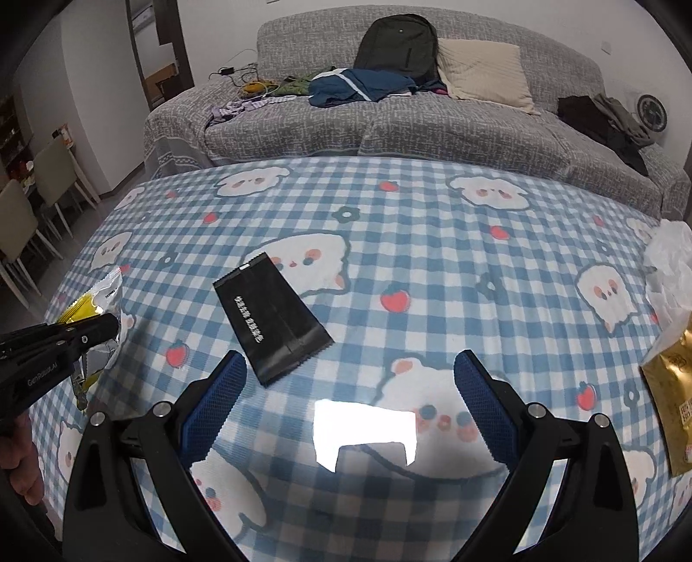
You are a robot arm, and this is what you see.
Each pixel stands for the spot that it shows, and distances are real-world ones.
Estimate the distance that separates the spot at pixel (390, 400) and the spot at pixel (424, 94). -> about 104.9 cm
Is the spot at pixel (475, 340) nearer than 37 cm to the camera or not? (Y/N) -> Y
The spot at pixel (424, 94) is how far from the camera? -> about 80.4 cm
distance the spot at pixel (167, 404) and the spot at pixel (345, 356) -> about 12.8 cm
